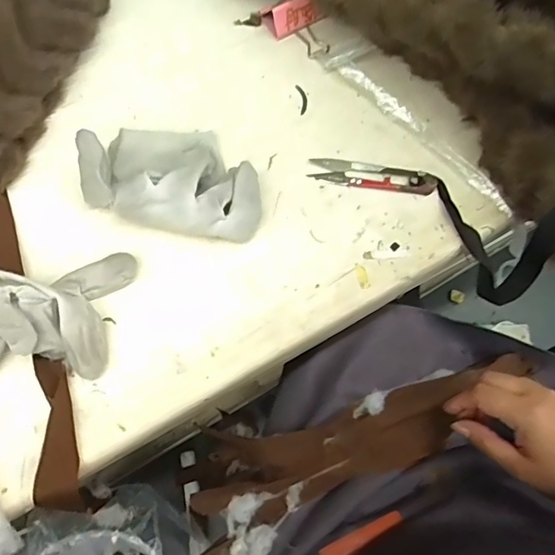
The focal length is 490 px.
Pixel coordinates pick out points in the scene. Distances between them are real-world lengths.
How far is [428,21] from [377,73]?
0.09 m

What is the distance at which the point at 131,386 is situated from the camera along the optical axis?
340 millimetres

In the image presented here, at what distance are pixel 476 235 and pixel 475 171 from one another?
0.06 m

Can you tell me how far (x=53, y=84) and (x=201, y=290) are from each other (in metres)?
0.21

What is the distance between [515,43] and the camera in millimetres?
326

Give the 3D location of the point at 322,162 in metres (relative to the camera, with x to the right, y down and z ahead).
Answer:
(0.037, -0.093, 0.397)

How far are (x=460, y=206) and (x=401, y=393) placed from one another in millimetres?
174

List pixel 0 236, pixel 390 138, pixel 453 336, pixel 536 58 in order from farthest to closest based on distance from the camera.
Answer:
pixel 453 336 > pixel 390 138 > pixel 0 236 > pixel 536 58

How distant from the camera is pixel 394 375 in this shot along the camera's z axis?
446 mm

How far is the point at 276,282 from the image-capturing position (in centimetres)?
36.2

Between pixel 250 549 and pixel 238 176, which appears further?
pixel 250 549

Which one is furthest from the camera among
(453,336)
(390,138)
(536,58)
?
(453,336)

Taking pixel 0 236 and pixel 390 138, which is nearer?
pixel 0 236

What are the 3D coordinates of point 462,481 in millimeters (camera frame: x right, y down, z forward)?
(161, 177, 424)

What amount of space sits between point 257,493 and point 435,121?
350mm

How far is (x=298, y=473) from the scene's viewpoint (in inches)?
16.43

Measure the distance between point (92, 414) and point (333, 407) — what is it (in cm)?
20.7

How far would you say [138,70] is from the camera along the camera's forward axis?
16.68 inches

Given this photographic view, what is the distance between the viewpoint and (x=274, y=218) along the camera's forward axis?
379mm

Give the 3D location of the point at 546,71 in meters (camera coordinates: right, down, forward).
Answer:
(0.177, -0.136, 0.322)

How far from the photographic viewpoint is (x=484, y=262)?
0.37 meters

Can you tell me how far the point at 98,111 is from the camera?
41.5 centimetres
